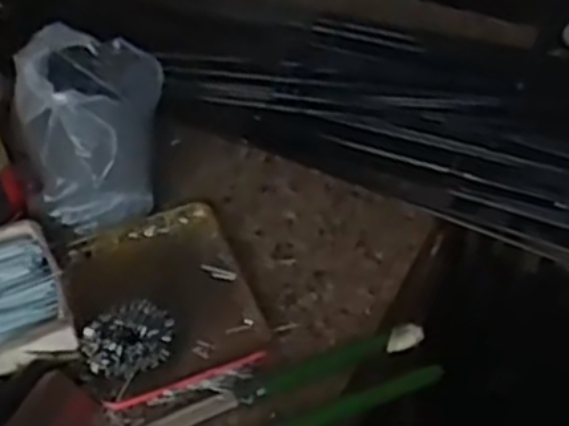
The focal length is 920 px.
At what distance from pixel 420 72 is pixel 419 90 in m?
0.022

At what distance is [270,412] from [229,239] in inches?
4.64

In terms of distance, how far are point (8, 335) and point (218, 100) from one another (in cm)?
21.6

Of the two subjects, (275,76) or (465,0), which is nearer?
(275,76)

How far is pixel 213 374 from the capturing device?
1.638ft

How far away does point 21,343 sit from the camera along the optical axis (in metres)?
0.483

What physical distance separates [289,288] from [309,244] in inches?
1.41

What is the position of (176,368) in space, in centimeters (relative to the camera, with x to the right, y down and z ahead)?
(-6.0, 8.6, 50.0)

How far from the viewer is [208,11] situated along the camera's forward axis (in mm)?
691

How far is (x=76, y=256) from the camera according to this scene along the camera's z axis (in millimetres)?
559

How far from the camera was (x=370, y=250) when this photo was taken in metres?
0.548

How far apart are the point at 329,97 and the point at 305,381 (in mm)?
198

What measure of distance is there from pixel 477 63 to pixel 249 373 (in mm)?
269

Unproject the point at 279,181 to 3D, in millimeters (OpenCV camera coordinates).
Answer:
(-4, -20, 592)

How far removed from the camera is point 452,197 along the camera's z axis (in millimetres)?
576

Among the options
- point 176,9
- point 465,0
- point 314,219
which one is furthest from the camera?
point 465,0

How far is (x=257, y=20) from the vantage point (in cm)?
66.6

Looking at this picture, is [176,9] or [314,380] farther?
[176,9]

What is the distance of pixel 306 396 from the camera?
0.487m

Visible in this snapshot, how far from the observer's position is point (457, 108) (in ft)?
1.911

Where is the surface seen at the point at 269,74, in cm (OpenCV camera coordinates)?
(-1.1, -8.9, 60.8)

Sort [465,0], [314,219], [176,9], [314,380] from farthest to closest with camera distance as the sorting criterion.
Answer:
[465,0] → [176,9] → [314,219] → [314,380]
